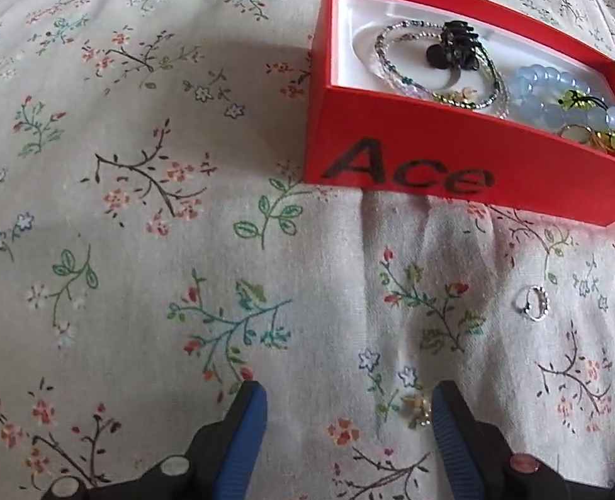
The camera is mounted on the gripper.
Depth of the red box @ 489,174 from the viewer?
14.7 cm.
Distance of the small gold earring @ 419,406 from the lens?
13.7 cm.
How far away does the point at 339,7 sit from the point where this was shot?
15.2 cm.
